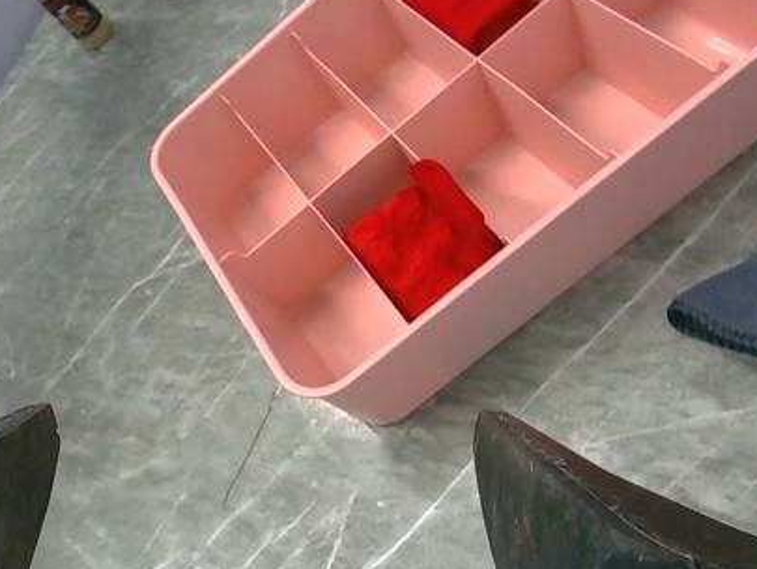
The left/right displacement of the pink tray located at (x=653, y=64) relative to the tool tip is 187 mm to the right.
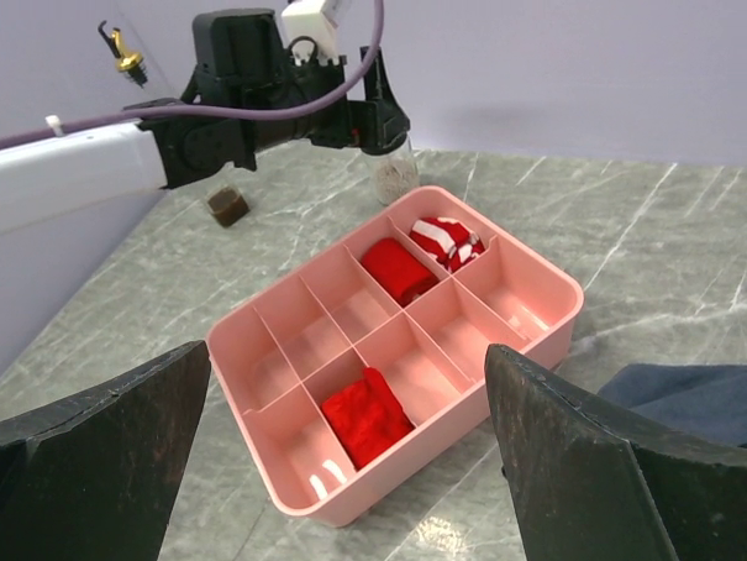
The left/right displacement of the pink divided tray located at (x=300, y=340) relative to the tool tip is 67 mm to the left.
